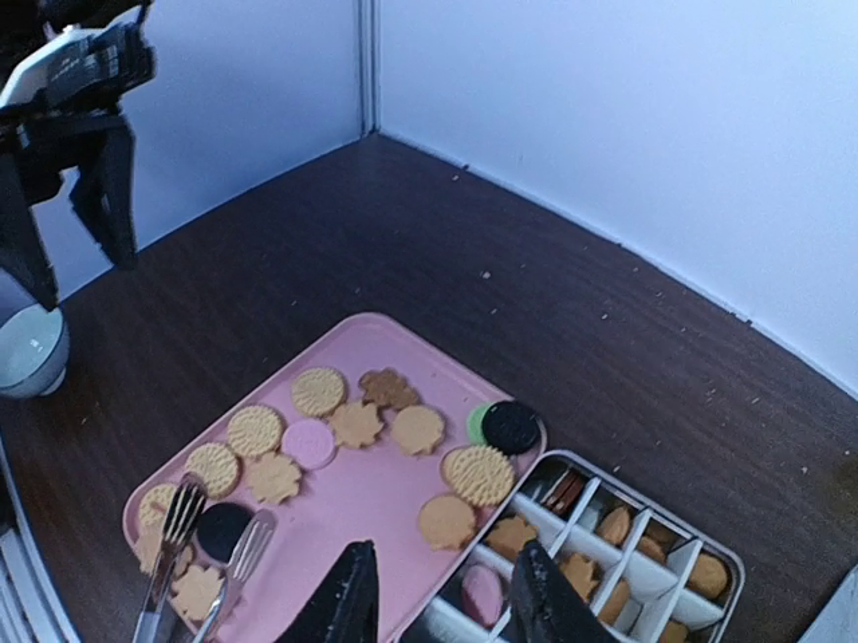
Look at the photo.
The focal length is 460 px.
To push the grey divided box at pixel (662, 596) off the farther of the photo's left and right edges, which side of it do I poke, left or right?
Right
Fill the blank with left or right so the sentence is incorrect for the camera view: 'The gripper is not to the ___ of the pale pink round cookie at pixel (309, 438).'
Right
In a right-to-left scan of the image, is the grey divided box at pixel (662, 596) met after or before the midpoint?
Before
